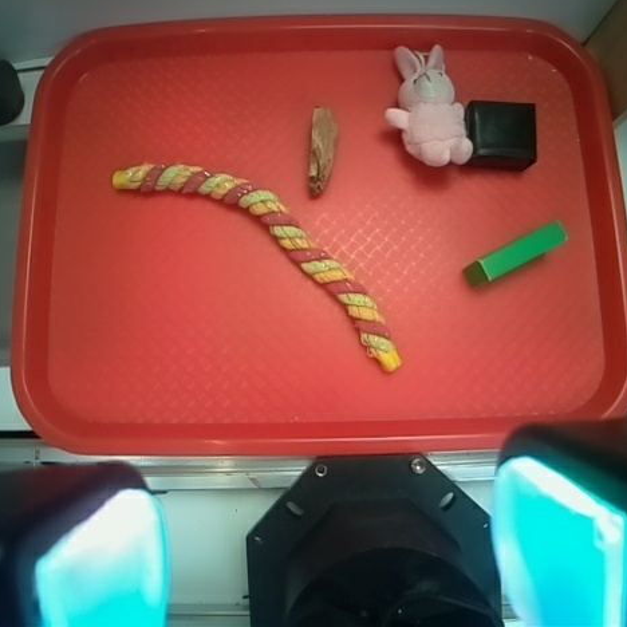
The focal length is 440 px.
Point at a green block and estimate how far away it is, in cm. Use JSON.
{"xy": [516, 252], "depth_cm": 27.8}
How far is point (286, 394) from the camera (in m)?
0.282
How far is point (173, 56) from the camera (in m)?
0.303
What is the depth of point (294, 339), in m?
0.286
